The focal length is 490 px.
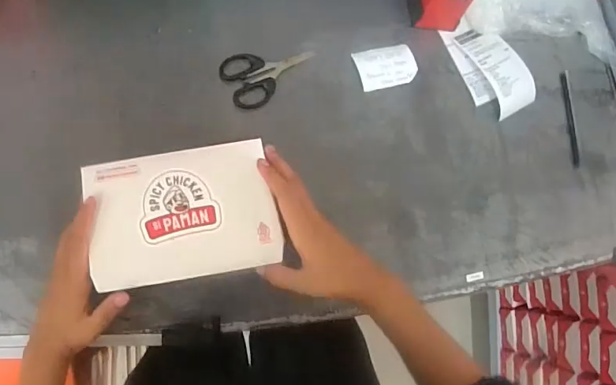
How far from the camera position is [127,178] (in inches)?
16.92

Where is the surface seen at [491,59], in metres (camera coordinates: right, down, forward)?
(0.249, -0.172, 0.594)

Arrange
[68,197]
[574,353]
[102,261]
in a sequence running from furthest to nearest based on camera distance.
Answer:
[574,353] > [68,197] > [102,261]

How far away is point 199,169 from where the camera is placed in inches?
17.37

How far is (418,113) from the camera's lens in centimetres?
57.4

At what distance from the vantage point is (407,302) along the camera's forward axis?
417 mm

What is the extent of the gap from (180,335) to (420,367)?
241 millimetres

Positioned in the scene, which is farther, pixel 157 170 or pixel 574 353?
pixel 574 353

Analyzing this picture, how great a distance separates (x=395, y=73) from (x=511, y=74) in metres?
0.167

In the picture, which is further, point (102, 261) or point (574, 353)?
point (574, 353)

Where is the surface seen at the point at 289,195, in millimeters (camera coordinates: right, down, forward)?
(-17, 3, 443)

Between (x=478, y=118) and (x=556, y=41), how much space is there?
0.214 metres

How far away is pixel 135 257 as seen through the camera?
15.93 inches

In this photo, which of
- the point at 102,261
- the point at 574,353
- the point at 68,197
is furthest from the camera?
the point at 574,353

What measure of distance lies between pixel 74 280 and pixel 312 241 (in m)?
0.218

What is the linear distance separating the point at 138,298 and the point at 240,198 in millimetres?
163

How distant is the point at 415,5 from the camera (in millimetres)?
580

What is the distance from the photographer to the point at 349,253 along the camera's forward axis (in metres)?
0.427

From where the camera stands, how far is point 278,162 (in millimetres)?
462

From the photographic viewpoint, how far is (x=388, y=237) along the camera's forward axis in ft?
1.771

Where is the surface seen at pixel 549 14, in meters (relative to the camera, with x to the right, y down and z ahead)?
(0.378, -0.262, 0.634)

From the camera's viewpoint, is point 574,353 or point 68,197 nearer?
point 68,197

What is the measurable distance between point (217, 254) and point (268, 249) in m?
0.045
